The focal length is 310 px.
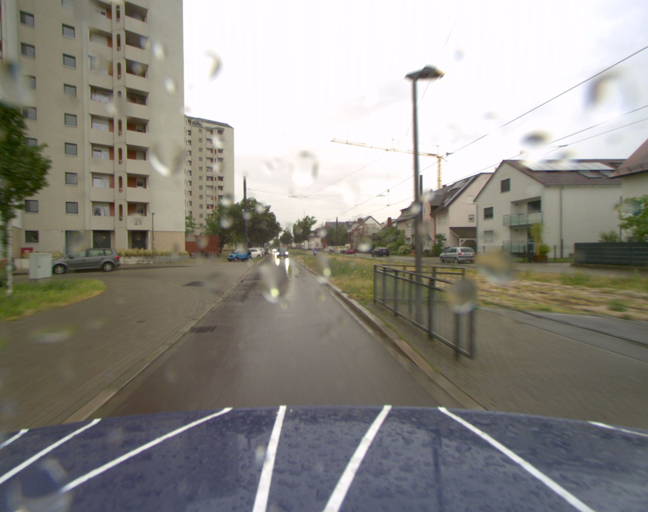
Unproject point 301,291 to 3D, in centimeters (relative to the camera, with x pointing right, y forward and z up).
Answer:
(-93, 1104, -128)

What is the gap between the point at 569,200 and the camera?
109ft

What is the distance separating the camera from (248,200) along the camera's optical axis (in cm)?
4870

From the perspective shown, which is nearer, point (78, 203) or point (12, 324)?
point (12, 324)

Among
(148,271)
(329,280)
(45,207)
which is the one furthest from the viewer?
(45,207)

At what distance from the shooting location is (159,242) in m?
29.8

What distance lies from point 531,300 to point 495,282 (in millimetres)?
4642

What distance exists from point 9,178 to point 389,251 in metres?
47.5

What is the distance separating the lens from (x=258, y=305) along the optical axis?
8788 mm

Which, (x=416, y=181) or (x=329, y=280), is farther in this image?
(x=329, y=280)

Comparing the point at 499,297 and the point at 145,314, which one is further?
the point at 499,297

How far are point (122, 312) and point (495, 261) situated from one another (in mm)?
31187

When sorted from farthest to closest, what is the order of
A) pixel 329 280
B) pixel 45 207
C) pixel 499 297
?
1. pixel 45 207
2. pixel 329 280
3. pixel 499 297

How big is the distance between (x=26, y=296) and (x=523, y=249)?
39.5 m

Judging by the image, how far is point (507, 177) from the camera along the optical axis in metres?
37.6

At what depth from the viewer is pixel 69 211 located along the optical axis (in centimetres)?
2487

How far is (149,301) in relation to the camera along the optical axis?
8936 millimetres

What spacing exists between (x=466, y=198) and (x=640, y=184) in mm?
24214

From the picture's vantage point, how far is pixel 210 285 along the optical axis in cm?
1318

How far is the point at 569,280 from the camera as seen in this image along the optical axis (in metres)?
13.6

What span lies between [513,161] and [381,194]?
579 inches

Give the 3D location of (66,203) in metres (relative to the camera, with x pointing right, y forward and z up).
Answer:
(-23.11, 24.70, 4.71)

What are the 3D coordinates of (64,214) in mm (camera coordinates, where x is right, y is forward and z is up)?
(-23124, 24429, 3654)
